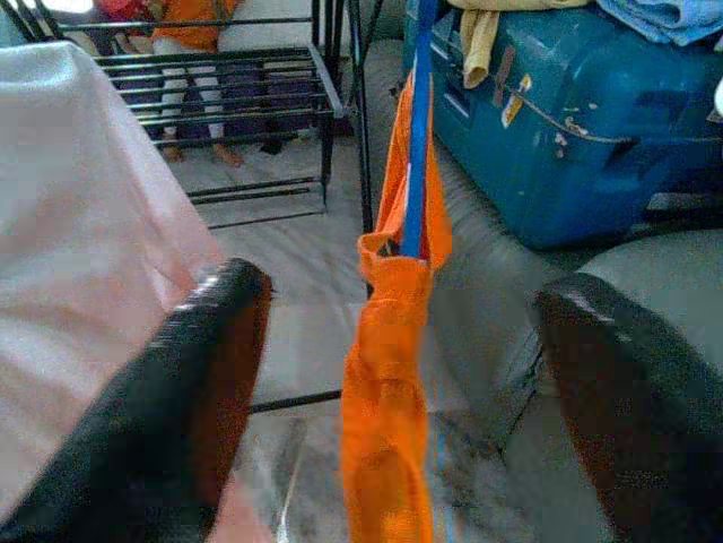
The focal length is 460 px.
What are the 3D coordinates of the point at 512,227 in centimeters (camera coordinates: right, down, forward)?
(20.6, -5.2, 62.6)

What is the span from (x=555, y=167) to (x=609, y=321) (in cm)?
50.1

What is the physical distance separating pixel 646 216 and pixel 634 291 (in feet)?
0.598

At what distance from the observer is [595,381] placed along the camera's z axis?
0.076m

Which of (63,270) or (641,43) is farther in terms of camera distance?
(641,43)

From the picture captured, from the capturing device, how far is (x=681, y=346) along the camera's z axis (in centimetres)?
6.7

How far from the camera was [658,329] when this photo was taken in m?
0.070

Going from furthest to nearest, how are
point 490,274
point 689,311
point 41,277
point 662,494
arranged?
point 490,274
point 689,311
point 41,277
point 662,494

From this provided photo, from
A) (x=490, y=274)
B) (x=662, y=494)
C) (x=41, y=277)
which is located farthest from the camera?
(x=490, y=274)

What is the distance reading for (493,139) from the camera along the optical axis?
2.019 feet

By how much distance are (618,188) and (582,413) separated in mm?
541

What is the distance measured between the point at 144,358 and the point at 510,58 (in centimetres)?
59.6

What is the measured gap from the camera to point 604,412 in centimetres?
7.4

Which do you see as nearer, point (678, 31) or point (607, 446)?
point (607, 446)

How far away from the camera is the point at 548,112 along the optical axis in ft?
1.661

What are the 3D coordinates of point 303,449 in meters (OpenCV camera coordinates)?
(-0.107, 0.334, 0.834)

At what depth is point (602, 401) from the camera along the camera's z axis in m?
0.074

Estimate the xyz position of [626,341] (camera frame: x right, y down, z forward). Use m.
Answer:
(0.040, 0.011, 0.069)

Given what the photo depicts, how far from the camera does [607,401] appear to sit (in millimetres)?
73

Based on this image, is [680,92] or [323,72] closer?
[680,92]

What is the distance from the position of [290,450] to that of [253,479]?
0.078 metres

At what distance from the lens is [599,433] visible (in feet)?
0.249

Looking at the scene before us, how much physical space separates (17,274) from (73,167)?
2.18 inches
